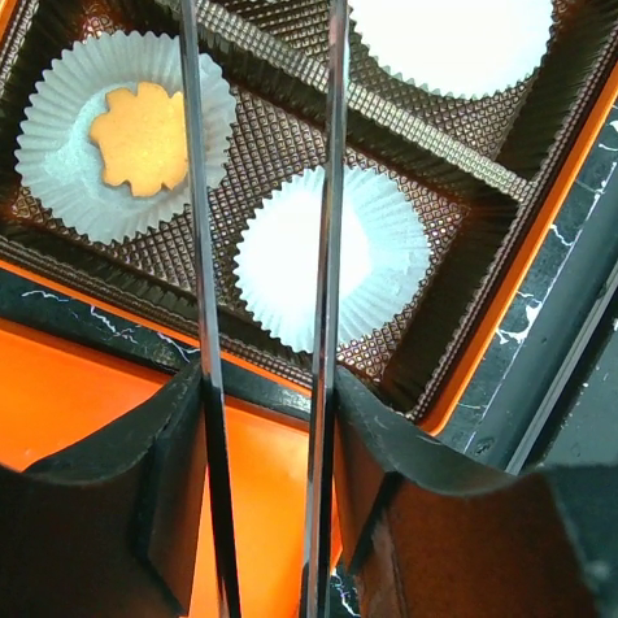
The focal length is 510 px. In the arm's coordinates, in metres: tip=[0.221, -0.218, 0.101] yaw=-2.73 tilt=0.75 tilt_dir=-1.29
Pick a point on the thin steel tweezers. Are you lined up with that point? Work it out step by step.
Thin steel tweezers: at (322, 426)
Going straight down, the gripper lands at: (259, 346)
Gap right in the picture ≈ 0.010 m
Gap up in the picture ≈ -0.007 m
Picture right, in the arm's axes = (cos(yaw), sin(yaw)) = (cos(-2.73), sin(-2.73)) = (-0.916, -0.400)
Picture up, in the arm's axes = (-sin(yaw), cos(yaw)) = (0.400, -0.916)
Move = gap right × picture right + gap up × picture up = 0.010 × (-0.916, -0.400) + (-0.007) × (0.400, -0.916) = (-0.012, 0.002) m
Target = tip + move = (0.221, -0.218) + (-0.012, 0.002) = (0.209, -0.216) m
Distance to move = √((-0.012)² + 0.002²) = 0.012 m
Lined up (within 0.02 m)? 0.012 < 0.02, so yes
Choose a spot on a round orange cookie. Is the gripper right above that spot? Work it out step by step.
Round orange cookie: at (140, 131)
Going straight down, the gripper lands at: (259, 346)
Gap right in the picture ≈ -0.046 m
Gap up in the picture ≈ 0.082 m
Picture right, in the arm's axes = (cos(yaw), sin(yaw)) = (cos(-2.73), sin(-2.73)) = (-0.916, -0.400)
Picture up, in the arm's axes = (-sin(yaw), cos(yaw)) = (0.400, -0.916)
Move = gap right × picture right + gap up × picture up = -0.046 × (-0.916, -0.400) + 0.082 × (0.400, -0.916) = (0.075, -0.057) m
Target = tip + move = (0.221, -0.218) + (0.075, -0.057) = (0.296, -0.275) m
Distance to move = √(0.075² + (-0.057)²) = 0.094 m
Lined up (within 0.02 m)? 0.094 ≥ 0.02, so no
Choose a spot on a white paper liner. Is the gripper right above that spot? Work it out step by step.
White paper liner: at (60, 166)
Going straight down, the gripper lands at: (259, 346)
Gap right in the picture ≈ -0.077 m
Gap up in the picture ≈ 0.069 m
Picture right, in the arm's axes = (cos(yaw), sin(yaw)) = (cos(-2.73), sin(-2.73)) = (-0.916, -0.400)
Picture up, in the arm's axes = (-sin(yaw), cos(yaw)) = (0.400, -0.916)
Move = gap right × picture right + gap up × picture up = -0.077 × (-0.916, -0.400) + 0.069 × (0.400, -0.916) = (0.098, -0.032) m
Target = tip + move = (0.221, -0.218) + (0.098, -0.032) = (0.319, -0.250) m
Distance to move = √(0.098² + (-0.032)²) = 0.103 m
Lined up (within 0.02 m)? 0.103 ≥ 0.02, so no
